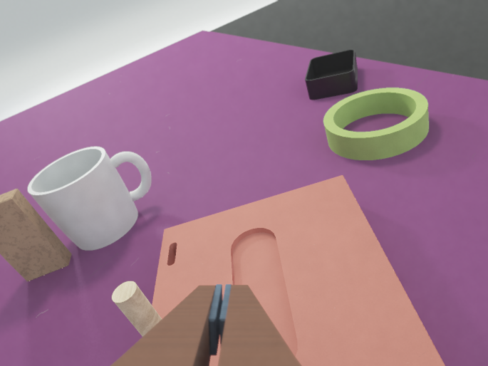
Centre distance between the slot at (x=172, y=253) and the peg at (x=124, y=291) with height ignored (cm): 9.4
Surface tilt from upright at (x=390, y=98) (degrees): 0
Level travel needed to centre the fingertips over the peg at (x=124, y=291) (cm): 6.5
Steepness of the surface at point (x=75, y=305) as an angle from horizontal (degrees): 0
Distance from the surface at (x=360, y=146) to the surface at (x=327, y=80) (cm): 15.3
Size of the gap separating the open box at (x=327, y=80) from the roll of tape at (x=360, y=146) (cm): 5.8
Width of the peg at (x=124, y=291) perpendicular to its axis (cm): 1.2
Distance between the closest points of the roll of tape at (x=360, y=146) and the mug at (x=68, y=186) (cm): 17.8
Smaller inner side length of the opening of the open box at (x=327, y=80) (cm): 5.7
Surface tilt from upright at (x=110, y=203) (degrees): 2
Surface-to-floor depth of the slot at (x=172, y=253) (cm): 1.0
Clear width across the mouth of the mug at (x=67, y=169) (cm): 6.7
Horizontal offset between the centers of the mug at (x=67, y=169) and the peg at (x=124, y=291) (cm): 22.3
